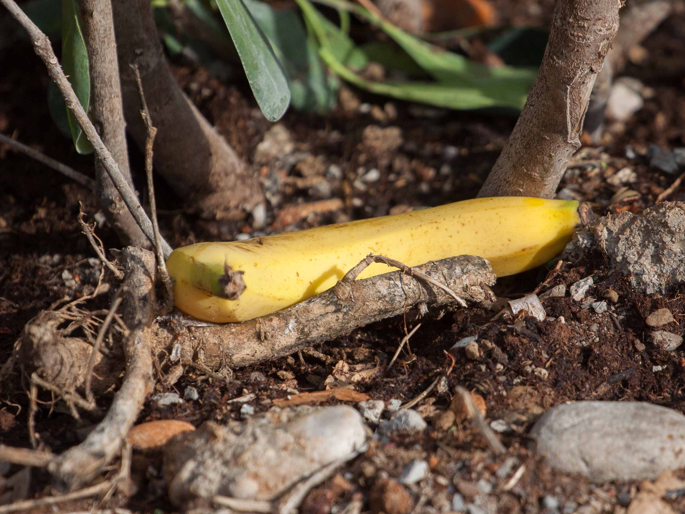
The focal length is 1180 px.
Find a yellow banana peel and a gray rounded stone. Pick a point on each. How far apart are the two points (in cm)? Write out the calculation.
Yellow banana peel: pixel (356, 239), depth ≈ 50.9 cm
Gray rounded stone: pixel (614, 440), depth ≈ 43.2 cm
Gap in the image plane ≈ 12.2 cm
Depth gap = 50.9 - 43.2 = 7.7 cm
Straight-line distance = √(gap in the image plane² + depth gap²) = √(12.2² + 7.7²) = 14.4 cm
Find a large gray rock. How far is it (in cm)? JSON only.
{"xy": [261, 452], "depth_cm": 42.4}
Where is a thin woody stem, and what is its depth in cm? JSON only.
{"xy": [55, 76], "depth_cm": 44.7}
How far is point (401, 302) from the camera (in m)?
0.491
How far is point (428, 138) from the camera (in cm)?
64.2
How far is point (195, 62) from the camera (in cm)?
64.7
